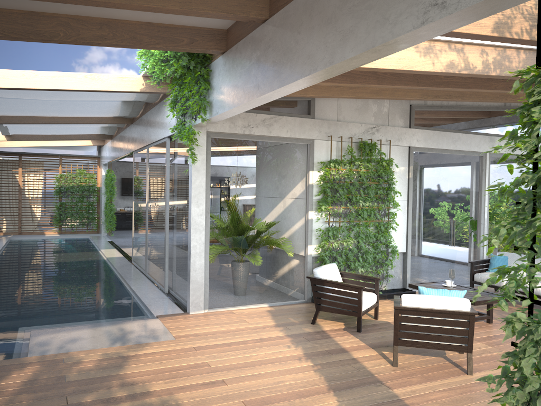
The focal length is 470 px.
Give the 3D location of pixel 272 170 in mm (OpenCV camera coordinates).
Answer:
(29, -508, 7322)

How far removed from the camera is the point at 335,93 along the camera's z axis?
7127mm

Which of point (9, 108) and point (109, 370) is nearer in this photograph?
point (109, 370)

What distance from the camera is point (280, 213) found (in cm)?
741

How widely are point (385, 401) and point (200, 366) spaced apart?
186 cm

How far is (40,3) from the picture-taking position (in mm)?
4448

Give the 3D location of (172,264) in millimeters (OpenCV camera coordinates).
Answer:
(-1701, 1059, 8132)

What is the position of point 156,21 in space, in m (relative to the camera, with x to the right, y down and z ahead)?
(-1.24, -1.97, 5.09)

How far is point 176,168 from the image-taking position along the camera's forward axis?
7909 mm

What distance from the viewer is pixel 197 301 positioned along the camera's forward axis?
6.81m

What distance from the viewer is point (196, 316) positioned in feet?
21.8

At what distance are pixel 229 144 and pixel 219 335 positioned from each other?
2791 mm

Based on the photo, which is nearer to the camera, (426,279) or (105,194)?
(426,279)

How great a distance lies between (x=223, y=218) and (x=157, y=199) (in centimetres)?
242

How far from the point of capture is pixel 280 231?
24.3ft

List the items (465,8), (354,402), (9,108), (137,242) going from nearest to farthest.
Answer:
1. (465,8)
2. (354,402)
3. (9,108)
4. (137,242)

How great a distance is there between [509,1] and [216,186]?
16.9 feet

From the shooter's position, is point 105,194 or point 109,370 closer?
point 109,370

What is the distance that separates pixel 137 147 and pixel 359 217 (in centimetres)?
577

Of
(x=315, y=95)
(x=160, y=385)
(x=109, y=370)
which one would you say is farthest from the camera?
(x=315, y=95)

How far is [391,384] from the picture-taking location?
4417 millimetres

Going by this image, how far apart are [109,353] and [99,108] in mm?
6428

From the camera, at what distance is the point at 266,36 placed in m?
4.41
